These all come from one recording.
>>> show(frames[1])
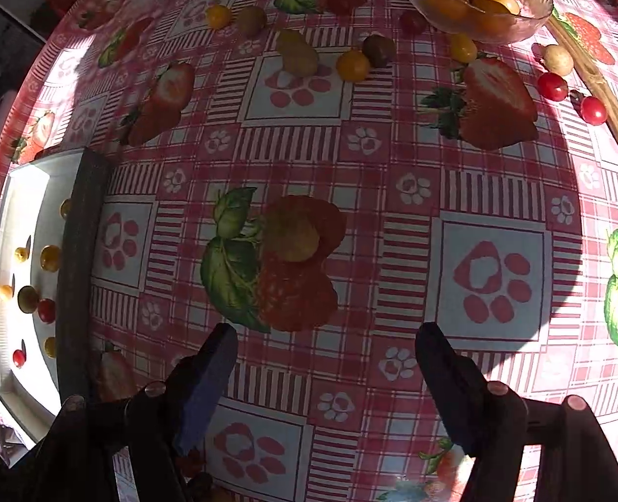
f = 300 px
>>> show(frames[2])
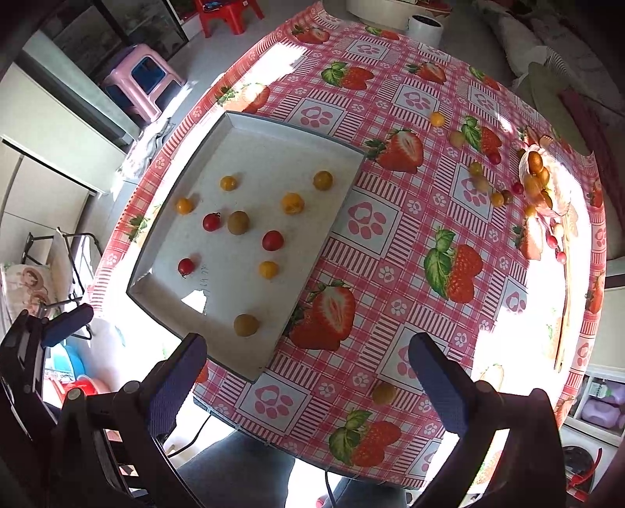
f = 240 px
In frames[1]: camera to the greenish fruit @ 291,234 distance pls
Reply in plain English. Roughly 5.9 in.
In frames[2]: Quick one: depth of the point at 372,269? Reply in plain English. Somewhere near 10.5 in.
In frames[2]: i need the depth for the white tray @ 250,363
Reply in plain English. About 10.2 in from the camera.
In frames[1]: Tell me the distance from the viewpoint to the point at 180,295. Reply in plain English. I'd estimate 7.0 in.
